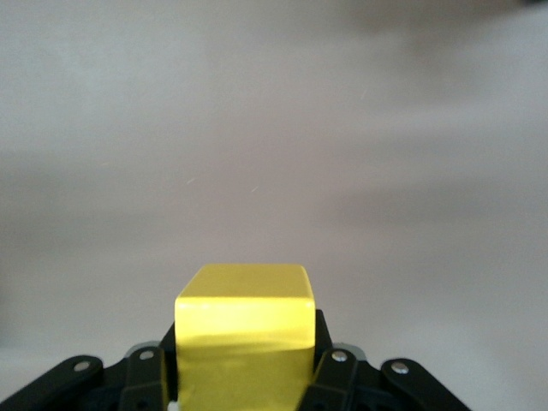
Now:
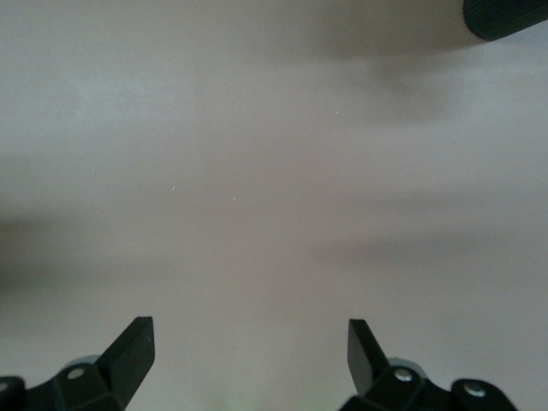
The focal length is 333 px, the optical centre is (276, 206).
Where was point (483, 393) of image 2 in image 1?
on the gripper
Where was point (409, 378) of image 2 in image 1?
on the gripper
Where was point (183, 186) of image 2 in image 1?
[201, 177]
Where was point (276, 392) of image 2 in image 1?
hidden
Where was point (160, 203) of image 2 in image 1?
[178, 195]
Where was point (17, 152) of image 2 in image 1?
[27, 148]
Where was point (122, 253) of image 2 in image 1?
[143, 246]
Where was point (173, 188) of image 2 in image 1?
[191, 180]
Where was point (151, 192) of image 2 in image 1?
[168, 184]
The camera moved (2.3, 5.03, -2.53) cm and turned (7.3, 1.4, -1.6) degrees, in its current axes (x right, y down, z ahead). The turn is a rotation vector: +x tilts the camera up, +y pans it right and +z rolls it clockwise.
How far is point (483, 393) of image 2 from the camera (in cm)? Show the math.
Match in image 1: it moves with the camera, so can't triangulate
Depth by eye ≈ 9.3 cm
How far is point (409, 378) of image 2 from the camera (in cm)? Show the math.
Match in image 1: it moves with the camera, so can't triangulate
Depth by eye ≈ 10.2 cm
